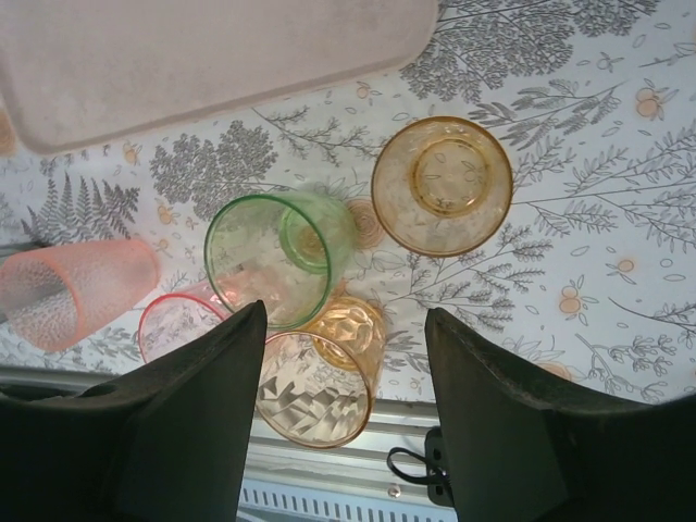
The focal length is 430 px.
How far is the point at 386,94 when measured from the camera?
0.956 feet

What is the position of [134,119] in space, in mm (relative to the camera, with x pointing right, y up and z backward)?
(-179, 116, -352)

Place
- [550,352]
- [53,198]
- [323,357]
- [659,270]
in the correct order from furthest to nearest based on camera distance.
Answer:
[53,198], [323,357], [550,352], [659,270]

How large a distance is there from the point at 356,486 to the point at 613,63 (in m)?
0.386

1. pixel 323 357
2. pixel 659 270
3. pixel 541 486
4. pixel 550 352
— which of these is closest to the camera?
pixel 541 486

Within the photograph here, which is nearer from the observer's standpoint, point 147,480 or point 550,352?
point 147,480

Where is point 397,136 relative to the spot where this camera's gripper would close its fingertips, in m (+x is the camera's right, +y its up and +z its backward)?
(0.026, 0.083, -0.072)

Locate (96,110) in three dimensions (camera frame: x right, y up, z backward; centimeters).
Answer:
(-21.6, 12.7, -36.1)

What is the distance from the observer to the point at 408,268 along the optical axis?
1.051 ft

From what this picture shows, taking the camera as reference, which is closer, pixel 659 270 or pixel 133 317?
pixel 659 270

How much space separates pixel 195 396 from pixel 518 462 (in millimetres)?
59

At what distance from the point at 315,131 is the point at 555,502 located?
28.8 cm

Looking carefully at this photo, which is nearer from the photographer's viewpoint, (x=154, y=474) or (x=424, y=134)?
(x=154, y=474)

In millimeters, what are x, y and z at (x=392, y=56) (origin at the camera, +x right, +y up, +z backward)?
(28, 134, -281)

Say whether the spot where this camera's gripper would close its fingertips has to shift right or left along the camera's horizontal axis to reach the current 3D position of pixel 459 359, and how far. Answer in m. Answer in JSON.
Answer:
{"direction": "right", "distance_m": 0.028}

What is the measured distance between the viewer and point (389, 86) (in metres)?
0.289

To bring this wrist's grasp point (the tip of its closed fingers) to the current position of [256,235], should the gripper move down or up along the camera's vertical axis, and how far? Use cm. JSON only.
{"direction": "up", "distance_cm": 3.6}

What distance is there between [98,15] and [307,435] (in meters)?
0.358

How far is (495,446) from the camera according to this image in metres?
0.078

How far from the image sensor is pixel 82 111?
14.38 inches

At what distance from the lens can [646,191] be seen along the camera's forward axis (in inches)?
10.31

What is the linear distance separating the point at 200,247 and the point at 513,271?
0.256 m

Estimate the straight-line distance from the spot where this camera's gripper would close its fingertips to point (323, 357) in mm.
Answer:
217

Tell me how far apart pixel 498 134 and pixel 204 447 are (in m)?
0.258

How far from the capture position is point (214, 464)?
0.309 feet

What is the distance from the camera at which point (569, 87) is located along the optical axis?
0.259m

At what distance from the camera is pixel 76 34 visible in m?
0.346
